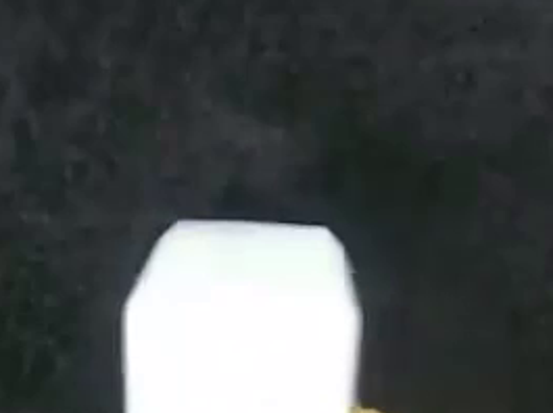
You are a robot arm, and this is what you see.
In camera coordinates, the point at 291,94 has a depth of 4.2 inches.
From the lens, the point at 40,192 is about 4.3 inches away.
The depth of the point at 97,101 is 4.2 inches.
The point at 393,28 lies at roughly 4.1 inches from the camera.
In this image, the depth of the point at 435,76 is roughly 4.2 inches.
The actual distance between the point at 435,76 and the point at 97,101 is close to 1.5 inches.
